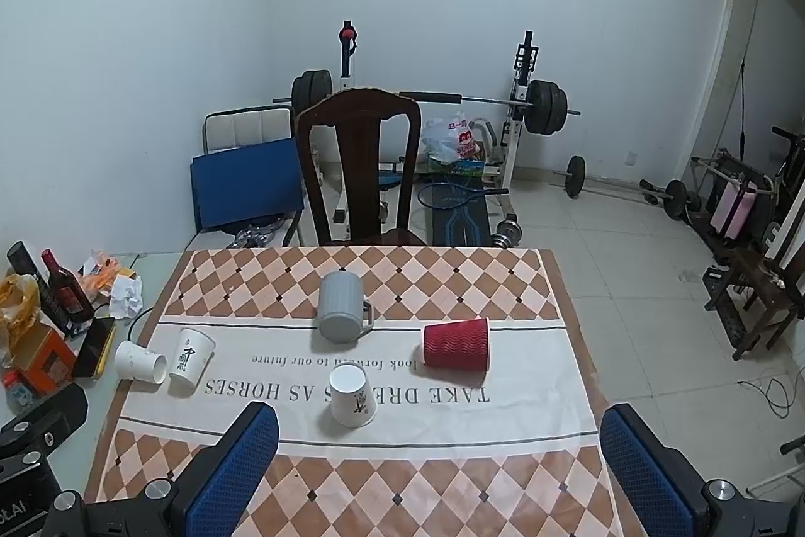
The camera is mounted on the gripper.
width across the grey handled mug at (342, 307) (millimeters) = 90
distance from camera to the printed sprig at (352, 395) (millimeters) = 521
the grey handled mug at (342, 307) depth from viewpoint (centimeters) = 64
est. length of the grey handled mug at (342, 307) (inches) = 5
